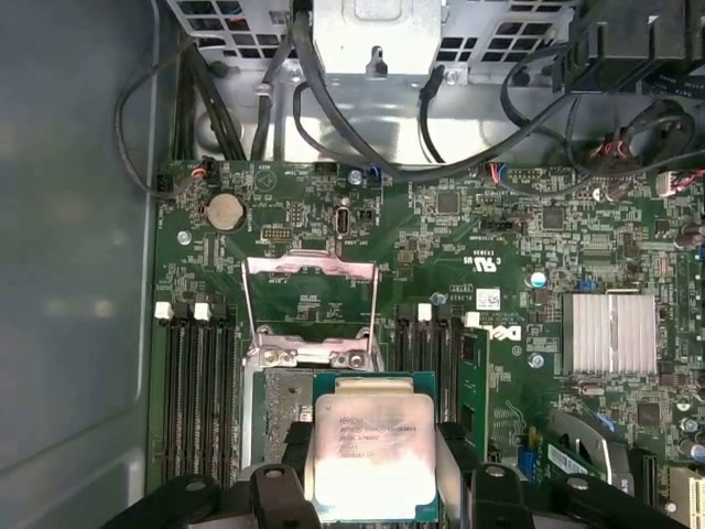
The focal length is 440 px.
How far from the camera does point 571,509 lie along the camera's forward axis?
3.95 inches

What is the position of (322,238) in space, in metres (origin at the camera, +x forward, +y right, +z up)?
(0.242, -0.015, 0.017)

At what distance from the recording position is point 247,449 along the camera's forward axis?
0.769 feet

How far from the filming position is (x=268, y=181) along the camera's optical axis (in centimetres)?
24.5

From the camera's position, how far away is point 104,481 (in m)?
0.203

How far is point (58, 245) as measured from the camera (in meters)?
0.168

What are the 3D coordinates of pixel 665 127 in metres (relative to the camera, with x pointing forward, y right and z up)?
(0.241, 0.176, 0.079)

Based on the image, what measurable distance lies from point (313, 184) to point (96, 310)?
0.408 feet

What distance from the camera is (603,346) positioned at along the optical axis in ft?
0.739

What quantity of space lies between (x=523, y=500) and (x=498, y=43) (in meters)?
0.223

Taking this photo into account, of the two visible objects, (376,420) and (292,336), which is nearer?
(376,420)

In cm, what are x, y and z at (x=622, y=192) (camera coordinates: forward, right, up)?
(23.8, 15.0, 4.2)

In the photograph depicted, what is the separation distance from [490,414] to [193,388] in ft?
0.530

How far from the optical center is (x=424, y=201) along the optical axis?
0.243m

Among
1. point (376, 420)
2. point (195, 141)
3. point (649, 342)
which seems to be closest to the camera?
point (376, 420)

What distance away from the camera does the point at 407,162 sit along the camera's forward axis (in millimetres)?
257

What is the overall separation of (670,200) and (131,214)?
11.43 inches

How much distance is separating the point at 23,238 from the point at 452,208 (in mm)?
194

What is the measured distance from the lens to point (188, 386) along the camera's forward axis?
23.6cm

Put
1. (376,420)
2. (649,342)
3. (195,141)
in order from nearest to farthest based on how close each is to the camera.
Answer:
(376,420)
(649,342)
(195,141)

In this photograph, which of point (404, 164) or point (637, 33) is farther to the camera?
point (404, 164)

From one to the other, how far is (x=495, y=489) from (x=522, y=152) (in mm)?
206
